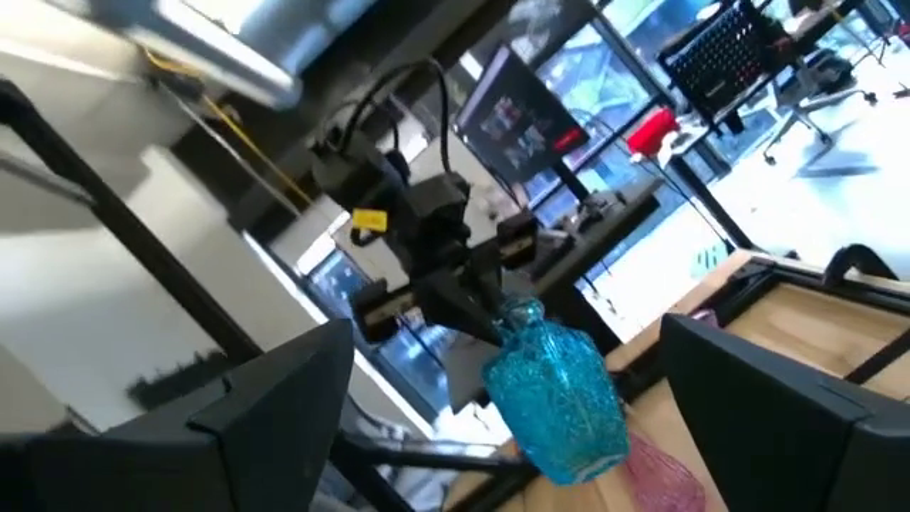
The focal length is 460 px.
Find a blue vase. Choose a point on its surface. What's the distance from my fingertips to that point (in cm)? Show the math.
Where the fingertips would meet: at (510, 336), depth: about 10.9 cm
Blue vase: at (548, 383), depth: about 30.7 cm
Ahead = object depth - fingertip depth = 30.7 - 10.9 = 19.8 cm
Right of the fingertips: about 4.4 cm
Down from the fingertips: about 6.5 cm
Total distance = sqrt(ahead^2 + right^2 + down^2) = sqrt(19.8^2 + 4.4^2 + 6.5^2) = 21.3 cm
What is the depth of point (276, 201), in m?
3.723
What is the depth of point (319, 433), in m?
0.088
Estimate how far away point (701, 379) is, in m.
0.090
